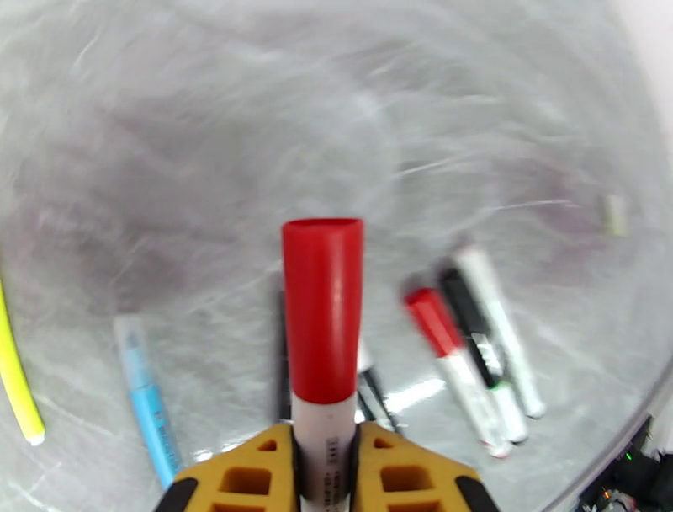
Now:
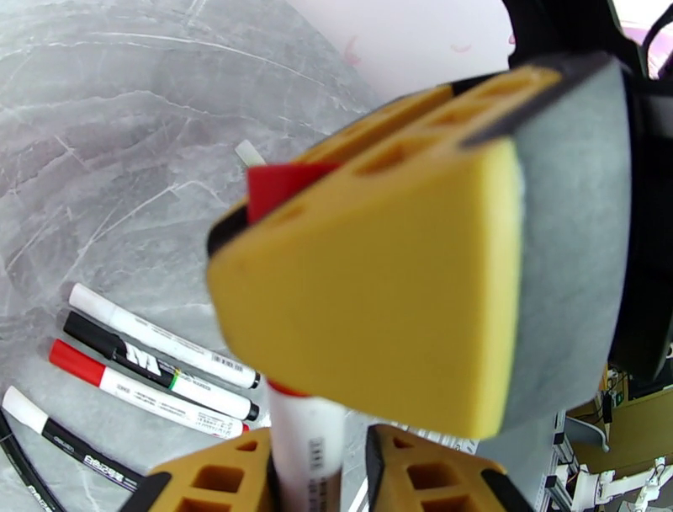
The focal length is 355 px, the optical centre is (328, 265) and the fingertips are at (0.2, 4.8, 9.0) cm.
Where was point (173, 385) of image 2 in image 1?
[496, 389]
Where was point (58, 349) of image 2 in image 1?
[423, 296]
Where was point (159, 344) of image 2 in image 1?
[510, 345]
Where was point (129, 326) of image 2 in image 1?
[499, 317]
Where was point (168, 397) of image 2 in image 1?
[485, 396]
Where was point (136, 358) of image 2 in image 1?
[483, 349]
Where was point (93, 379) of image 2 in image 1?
[442, 348]
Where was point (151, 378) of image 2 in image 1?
[483, 372]
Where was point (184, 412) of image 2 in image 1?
[486, 415]
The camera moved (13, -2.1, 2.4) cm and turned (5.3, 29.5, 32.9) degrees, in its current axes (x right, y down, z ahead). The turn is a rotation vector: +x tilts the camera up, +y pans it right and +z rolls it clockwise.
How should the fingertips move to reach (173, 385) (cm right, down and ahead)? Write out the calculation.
Same point in image 1: (496, 389)
Lens distortion: too large to triangulate
Estimated depth ≈ 19.7 cm
Right of the camera ≈ -9.8 cm
Down from the camera ≈ 7.6 cm
Offset = (right, down, depth) − fingertips = (-9.8, 7.6, 19.7) − (0.2, 4.8, 9.0) = (-10.0, 2.8, 10.7) cm
Is that point where the fingertips would close? no
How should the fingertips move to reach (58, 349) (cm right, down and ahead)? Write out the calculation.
Same point in image 1: (423, 296)
Lens distortion: too large to triangulate
Estimated depth ≈ 15.5 cm
Right of the camera ≈ -16.0 cm
Down from the camera ≈ 5.0 cm
Offset = (right, down, depth) − fingertips = (-16.0, 5.0, 15.5) − (0.2, 4.8, 9.0) = (-16.2, 0.2, 6.5) cm
Is that point where the fingertips would close? no
